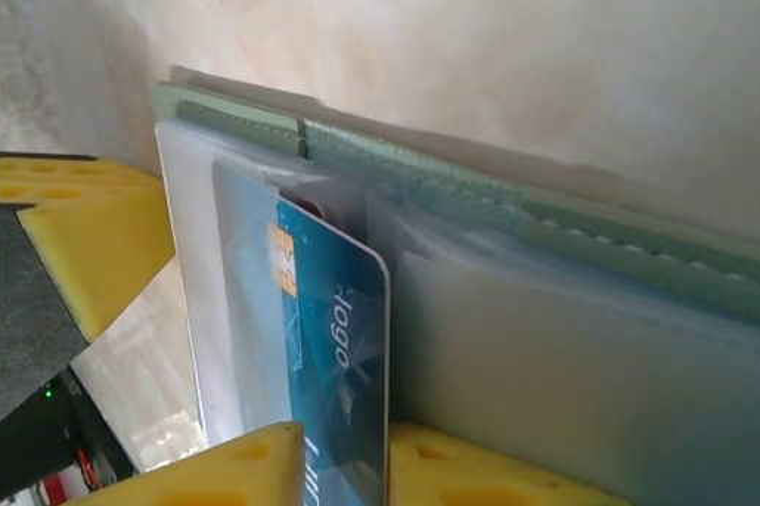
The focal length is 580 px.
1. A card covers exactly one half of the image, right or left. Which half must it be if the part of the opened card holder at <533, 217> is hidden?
right
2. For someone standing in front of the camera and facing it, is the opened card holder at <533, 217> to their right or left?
left
